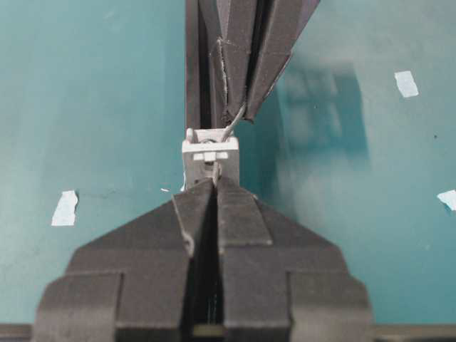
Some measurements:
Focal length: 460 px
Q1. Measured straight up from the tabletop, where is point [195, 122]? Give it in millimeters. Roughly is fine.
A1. roughly 38 mm

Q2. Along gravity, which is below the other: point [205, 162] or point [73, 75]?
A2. point [73, 75]

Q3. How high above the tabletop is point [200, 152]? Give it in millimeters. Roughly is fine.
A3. roughly 63 mm

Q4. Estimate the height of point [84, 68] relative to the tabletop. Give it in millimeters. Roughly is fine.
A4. roughly 0 mm

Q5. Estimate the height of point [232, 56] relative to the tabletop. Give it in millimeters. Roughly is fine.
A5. roughly 75 mm

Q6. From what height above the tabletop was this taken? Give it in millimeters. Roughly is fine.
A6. roughly 191 mm

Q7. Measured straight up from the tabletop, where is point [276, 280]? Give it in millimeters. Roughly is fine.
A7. roughly 130 mm

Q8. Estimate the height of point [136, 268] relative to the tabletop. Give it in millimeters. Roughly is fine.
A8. roughly 130 mm

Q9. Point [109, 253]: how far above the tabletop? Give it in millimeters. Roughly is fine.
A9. roughly 128 mm

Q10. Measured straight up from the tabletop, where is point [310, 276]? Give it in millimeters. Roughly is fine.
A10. roughly 129 mm

